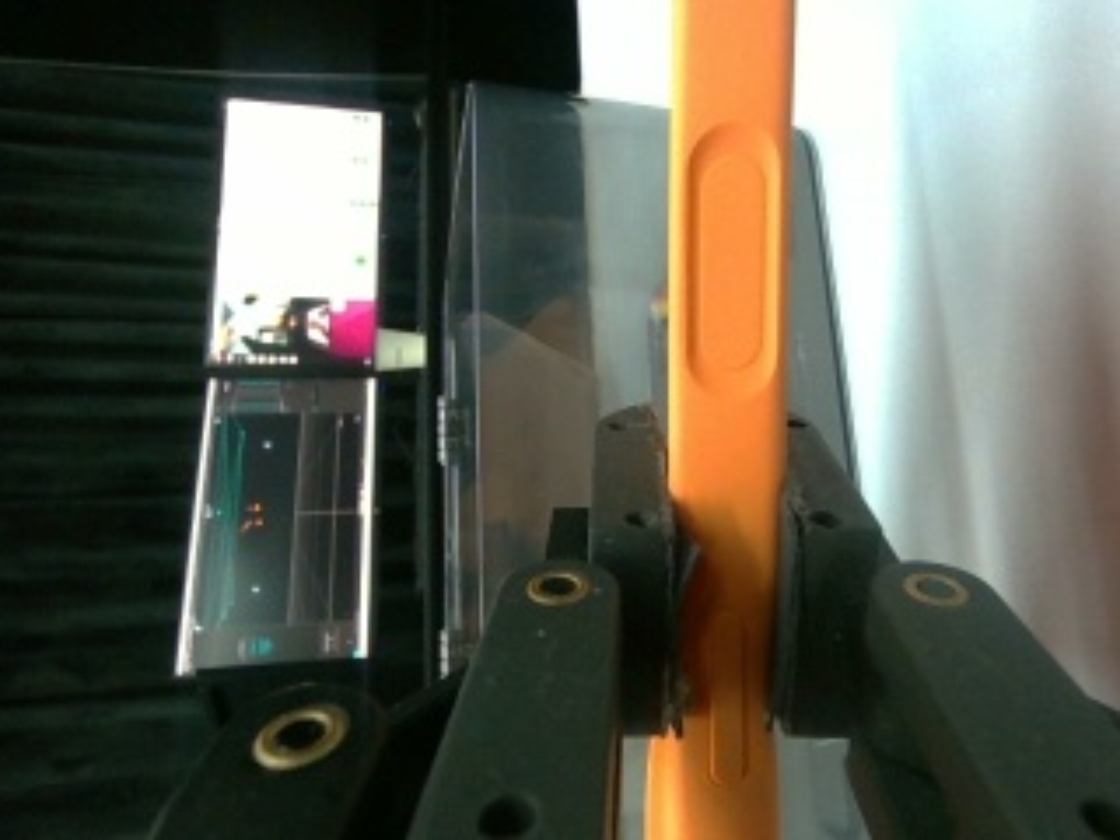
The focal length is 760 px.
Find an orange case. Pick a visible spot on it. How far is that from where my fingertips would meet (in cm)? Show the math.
Where the fingertips would meet: at (698, 470), depth ≈ 11.4 cm
Orange case: at (712, 768), depth ≈ 8.6 cm
Ahead = object depth - fingertip depth = 8.6 - 11.4 = -2.8 cm
Right of the fingertips ≈ -0.1 cm
Down from the fingertips ≈ 3.2 cm
Straight-line distance = sqrt(ahead^2 + right^2 + down^2) = sqrt((-2.8)^2 + (-0.1)^2 + 3.2^2) = 4.3 cm
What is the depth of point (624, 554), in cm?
7.8
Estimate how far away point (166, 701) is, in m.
1.746
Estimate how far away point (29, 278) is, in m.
1.844
